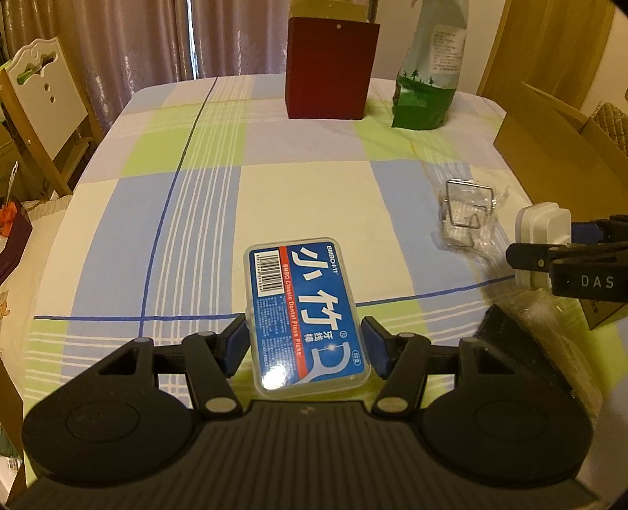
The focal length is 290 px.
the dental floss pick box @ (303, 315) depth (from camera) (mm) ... 128
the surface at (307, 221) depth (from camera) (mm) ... 271
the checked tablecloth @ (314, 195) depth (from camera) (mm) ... 291
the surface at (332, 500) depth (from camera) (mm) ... 35
